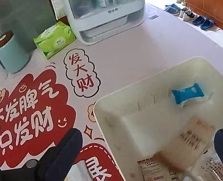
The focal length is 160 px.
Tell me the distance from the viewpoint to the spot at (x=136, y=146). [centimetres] 29.0 centimetres
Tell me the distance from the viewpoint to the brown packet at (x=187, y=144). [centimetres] 23.3 centimetres
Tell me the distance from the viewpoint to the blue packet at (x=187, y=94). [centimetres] 30.3 centimetres
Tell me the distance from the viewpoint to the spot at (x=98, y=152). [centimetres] 30.2 centimetres
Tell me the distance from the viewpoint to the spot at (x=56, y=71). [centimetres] 47.0 centimetres
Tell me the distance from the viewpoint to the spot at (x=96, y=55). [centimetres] 47.0 centimetres
